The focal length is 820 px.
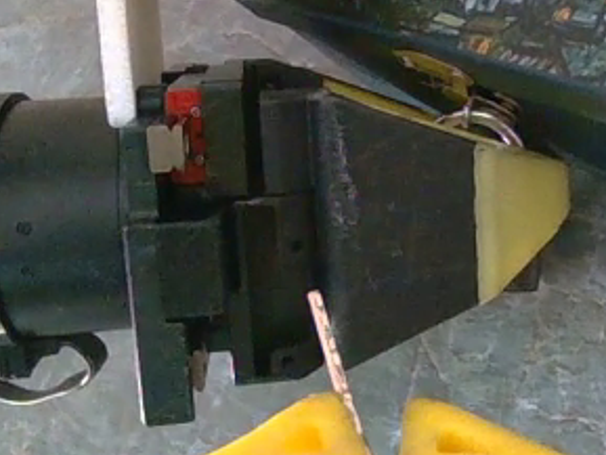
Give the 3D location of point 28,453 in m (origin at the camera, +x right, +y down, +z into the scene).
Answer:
(-0.105, 0.086, 0.340)

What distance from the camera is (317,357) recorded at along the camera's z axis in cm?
18.1

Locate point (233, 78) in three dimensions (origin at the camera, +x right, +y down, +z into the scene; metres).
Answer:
(-0.014, -0.031, 0.168)

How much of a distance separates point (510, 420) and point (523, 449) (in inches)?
5.49

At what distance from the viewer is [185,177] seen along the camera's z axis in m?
0.167

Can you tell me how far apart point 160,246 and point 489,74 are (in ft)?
0.243

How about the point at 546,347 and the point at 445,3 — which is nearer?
the point at 445,3

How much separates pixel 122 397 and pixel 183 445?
0.040 metres

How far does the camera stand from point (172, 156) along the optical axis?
0.161 m

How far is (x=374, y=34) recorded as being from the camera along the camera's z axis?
184 mm

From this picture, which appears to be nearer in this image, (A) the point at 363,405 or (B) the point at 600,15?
(B) the point at 600,15

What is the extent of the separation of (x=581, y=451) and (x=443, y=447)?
0.131 m

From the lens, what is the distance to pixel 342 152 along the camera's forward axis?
16.4 cm

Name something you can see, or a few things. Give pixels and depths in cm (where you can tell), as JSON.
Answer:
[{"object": "padlock", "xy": [479, 114], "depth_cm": 18.6}, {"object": "key", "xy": [338, 363]}]

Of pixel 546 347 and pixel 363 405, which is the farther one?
pixel 363 405

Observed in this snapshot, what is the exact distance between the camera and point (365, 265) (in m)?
0.170

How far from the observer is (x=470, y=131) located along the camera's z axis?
0.187 meters

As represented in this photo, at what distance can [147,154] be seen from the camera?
159mm
